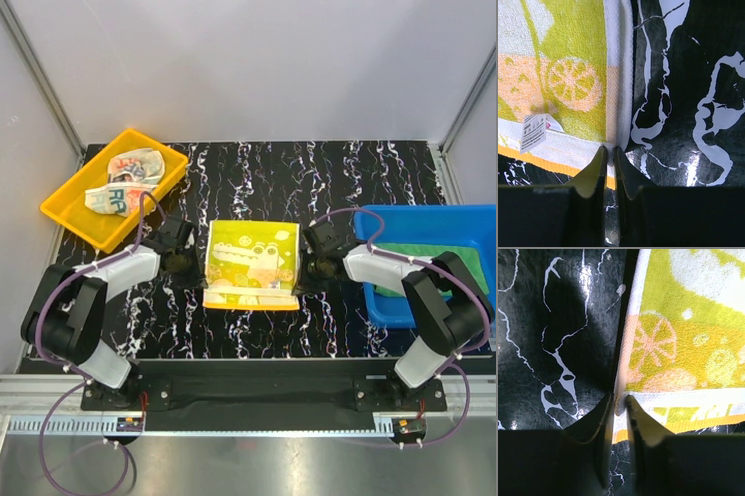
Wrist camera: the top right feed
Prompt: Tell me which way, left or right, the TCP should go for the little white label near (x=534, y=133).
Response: left

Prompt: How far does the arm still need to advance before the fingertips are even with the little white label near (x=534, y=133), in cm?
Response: about 0.6 cm

